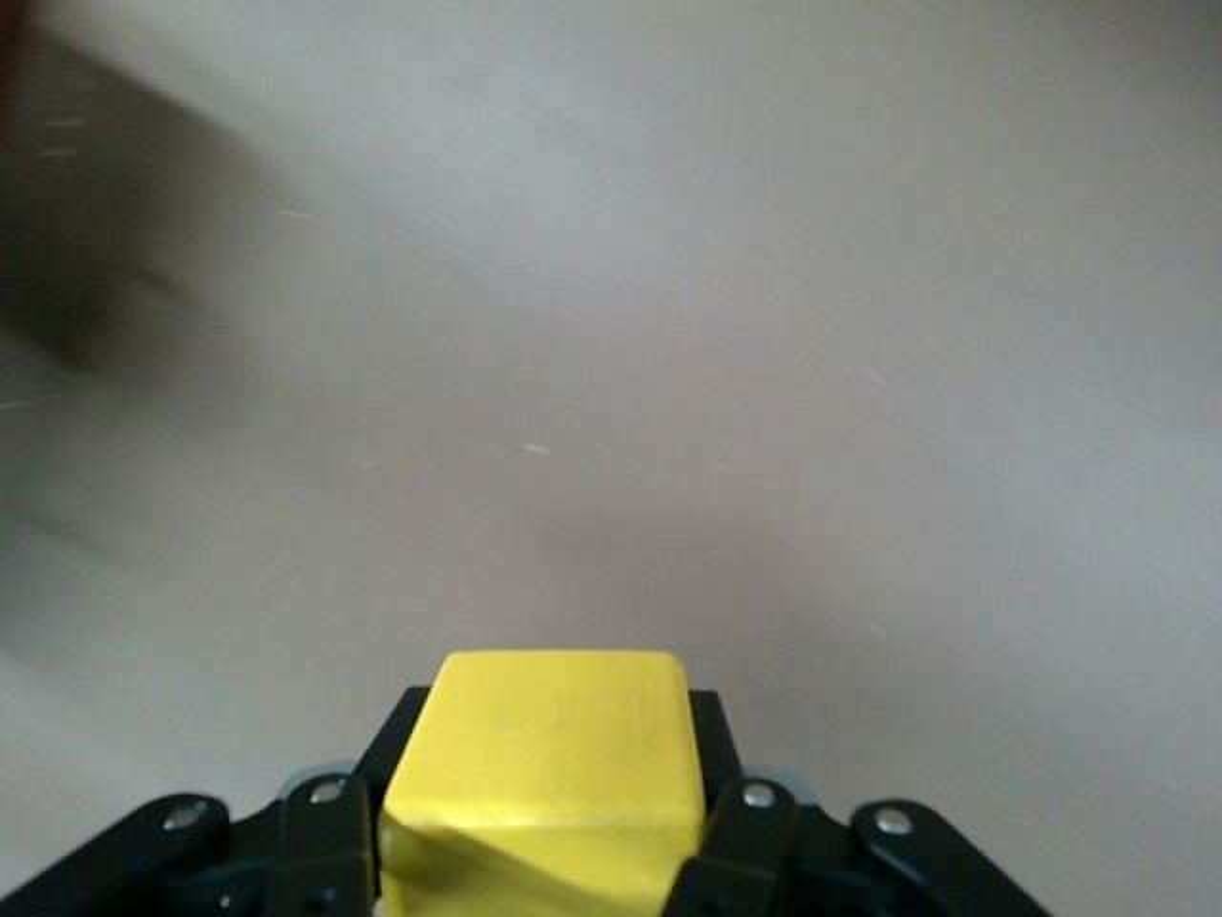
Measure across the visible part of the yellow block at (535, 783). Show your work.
Real size ~ 5.0 cm
Opposite edges: (388, 783), (703, 783)
Size in the image = 703 - 388 = 315 px
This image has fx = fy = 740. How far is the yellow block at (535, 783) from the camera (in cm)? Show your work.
Depth = focal length * real size / size in the image = 740 * 5.0 / 315 = 11.7 cm
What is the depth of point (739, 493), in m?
0.418
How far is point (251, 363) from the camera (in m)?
0.430
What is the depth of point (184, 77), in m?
0.406
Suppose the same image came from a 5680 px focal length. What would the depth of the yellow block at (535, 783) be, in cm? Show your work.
Depth = focal length * real size / size in the image = 5680 * 5.0 / 315 = 90.2 cm
